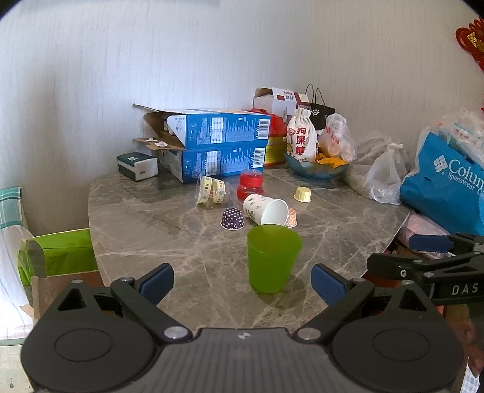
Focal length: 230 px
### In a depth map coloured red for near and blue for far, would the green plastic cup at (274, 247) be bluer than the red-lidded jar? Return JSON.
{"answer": "no"}

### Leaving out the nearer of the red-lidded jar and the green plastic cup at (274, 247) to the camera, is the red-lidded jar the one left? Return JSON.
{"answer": "yes"}

